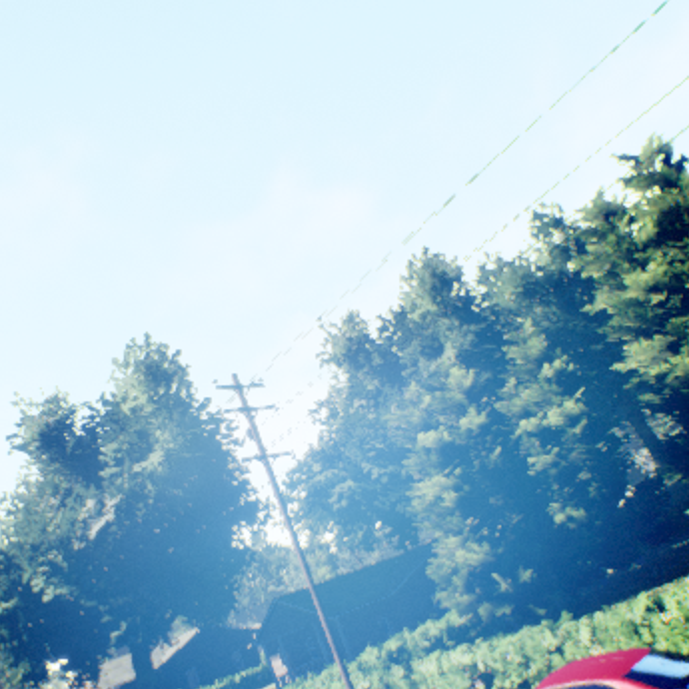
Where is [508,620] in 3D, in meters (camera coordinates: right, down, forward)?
(7.25, 12.56, 28.19)

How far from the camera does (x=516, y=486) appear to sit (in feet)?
105

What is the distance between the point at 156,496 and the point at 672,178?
38.4 meters

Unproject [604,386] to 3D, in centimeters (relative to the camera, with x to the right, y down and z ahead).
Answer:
(2492, 478, 6552)

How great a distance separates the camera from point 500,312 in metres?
56.7

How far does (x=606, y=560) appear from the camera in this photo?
1370 inches

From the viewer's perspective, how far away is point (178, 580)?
1306 inches

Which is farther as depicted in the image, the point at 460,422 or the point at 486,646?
the point at 460,422

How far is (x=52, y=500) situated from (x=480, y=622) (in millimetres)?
26728

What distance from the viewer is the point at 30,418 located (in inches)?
1559

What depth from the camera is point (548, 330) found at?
6649cm

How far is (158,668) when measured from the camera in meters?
50.0

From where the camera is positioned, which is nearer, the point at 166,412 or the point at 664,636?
the point at 664,636

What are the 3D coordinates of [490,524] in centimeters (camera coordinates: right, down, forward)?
(661, 854, 2957)

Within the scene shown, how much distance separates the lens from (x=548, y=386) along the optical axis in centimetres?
4242

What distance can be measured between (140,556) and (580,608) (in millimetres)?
21715

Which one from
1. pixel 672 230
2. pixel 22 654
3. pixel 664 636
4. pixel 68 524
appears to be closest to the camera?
pixel 664 636

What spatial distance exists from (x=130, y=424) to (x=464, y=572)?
20403 millimetres

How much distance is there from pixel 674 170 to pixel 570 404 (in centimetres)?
1801

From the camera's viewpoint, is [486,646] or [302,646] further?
[302,646]

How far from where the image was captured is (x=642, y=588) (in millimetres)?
28629

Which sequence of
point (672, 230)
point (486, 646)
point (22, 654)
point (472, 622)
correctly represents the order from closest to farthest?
point (486, 646) < point (472, 622) < point (22, 654) < point (672, 230)

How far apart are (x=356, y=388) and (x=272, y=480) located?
35.6 m
